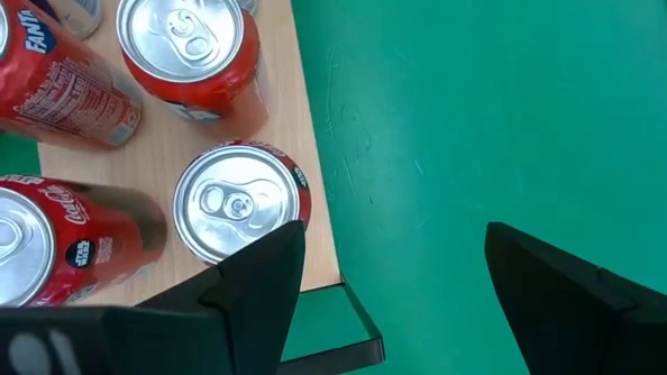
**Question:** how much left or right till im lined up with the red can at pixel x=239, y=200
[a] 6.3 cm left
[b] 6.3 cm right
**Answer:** a

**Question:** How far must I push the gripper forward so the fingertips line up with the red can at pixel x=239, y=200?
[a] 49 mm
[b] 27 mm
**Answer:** a

